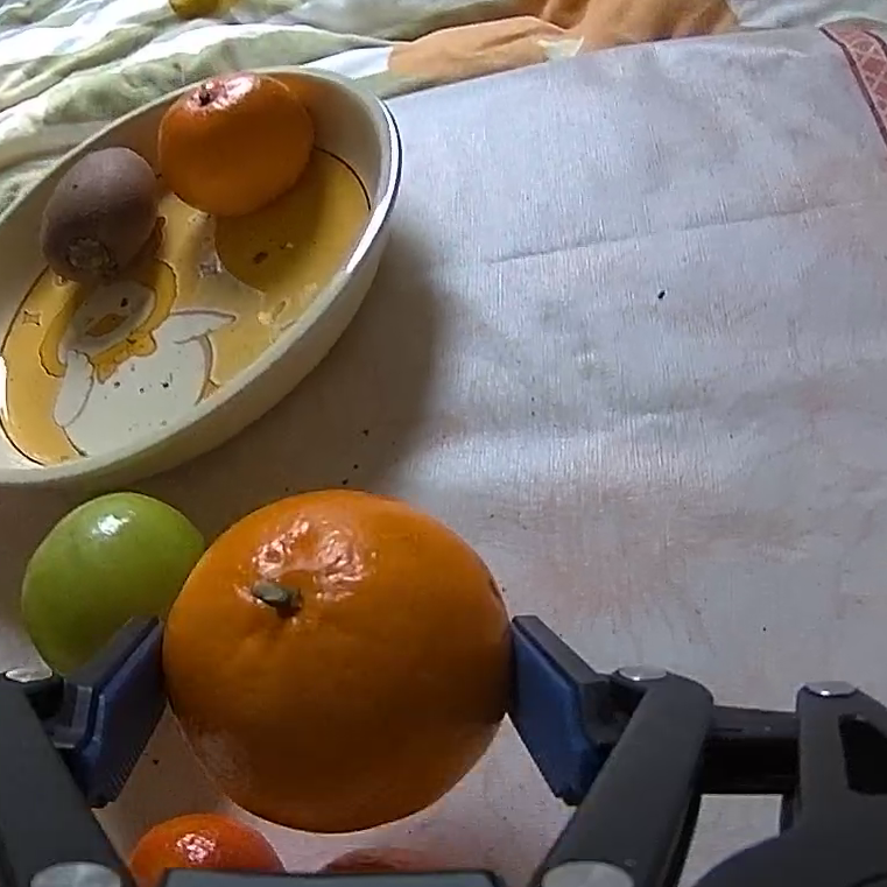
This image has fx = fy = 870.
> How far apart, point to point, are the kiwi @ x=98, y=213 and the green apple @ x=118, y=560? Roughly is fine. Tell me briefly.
My estimate is 17 cm.
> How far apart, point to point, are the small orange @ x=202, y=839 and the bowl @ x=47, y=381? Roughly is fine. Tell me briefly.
My estimate is 20 cm.
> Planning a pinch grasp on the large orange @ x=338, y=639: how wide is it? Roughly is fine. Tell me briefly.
It's about 5 cm across.
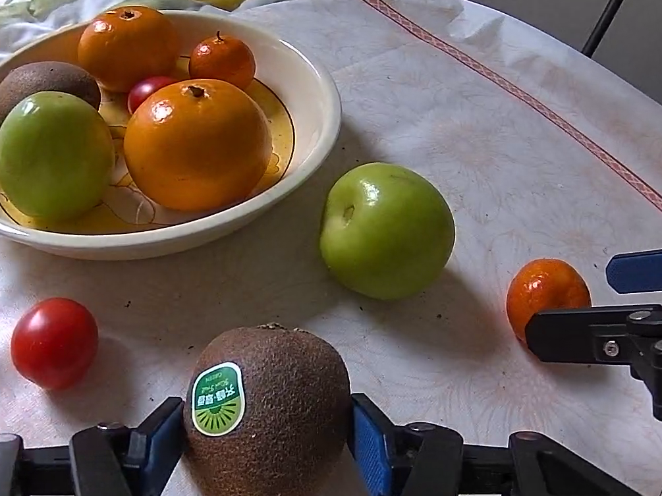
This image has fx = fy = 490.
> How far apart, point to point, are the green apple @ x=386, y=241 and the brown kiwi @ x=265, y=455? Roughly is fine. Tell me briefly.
My estimate is 9 cm.
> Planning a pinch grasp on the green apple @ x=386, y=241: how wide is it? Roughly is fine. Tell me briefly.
It's about 5 cm across.
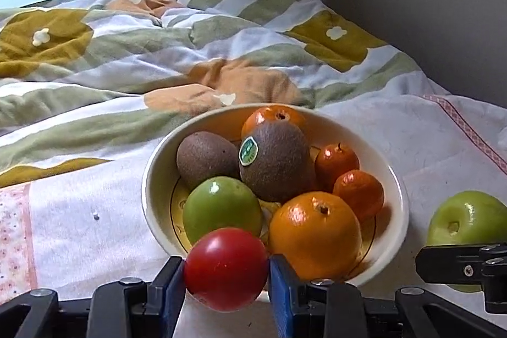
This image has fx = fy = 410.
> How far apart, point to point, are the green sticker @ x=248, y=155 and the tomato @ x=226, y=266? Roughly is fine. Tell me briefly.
My estimate is 16 cm.
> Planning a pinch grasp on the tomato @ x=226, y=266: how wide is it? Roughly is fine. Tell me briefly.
It's about 3 cm across.
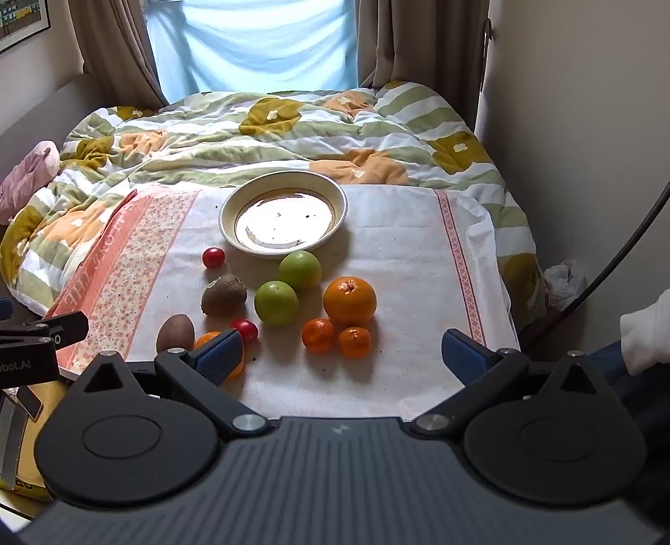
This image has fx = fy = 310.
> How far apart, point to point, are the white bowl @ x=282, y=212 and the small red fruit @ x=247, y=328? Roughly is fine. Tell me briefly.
My estimate is 22 cm.
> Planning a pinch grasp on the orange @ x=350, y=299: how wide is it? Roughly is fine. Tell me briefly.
It's about 6 cm across.
